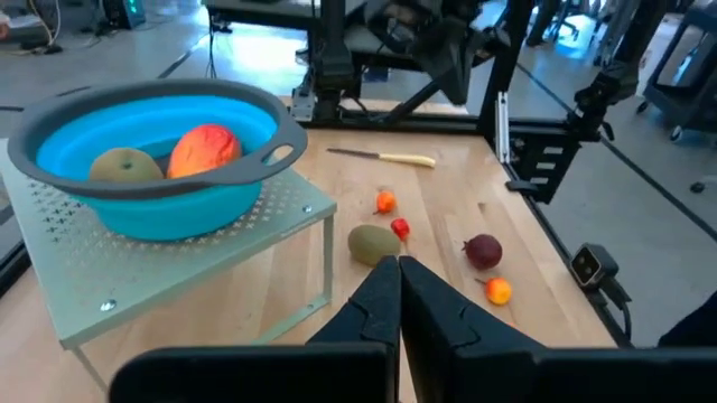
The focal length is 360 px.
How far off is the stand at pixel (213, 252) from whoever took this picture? 11.5 inches
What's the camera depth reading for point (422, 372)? 3.1 inches
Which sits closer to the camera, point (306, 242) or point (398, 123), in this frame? Point (306, 242)
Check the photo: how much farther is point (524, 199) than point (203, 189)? 16.0 inches
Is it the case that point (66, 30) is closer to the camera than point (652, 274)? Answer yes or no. No
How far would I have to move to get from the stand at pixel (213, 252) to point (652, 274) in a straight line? 87.3 inches
